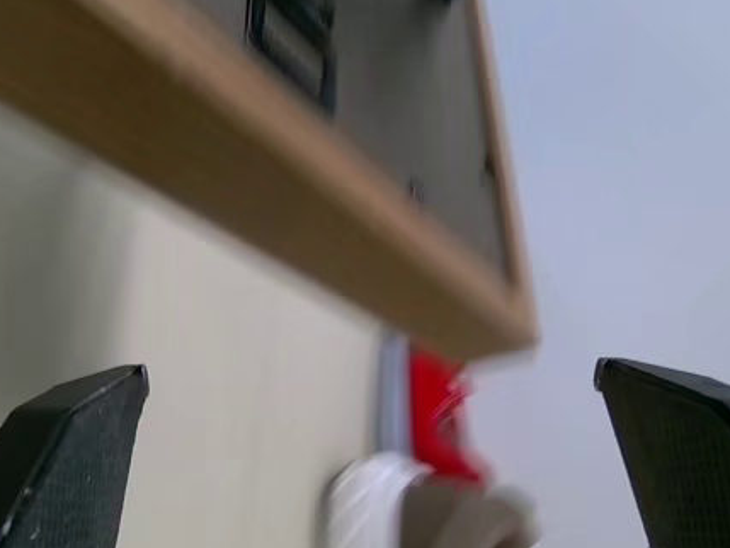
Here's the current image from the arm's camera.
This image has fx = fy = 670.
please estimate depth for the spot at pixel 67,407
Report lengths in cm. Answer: 7.3
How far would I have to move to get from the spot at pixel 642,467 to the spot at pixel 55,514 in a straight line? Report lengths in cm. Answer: 7.6
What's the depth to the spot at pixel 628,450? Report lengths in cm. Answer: 9.9
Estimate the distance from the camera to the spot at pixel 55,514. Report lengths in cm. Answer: 6.4
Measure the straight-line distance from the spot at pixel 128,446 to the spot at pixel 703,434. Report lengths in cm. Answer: 7.4
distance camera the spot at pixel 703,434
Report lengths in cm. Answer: 7.9
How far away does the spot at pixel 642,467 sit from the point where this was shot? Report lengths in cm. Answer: 9.4
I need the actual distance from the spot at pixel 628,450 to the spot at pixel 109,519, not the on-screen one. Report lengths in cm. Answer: 7.3
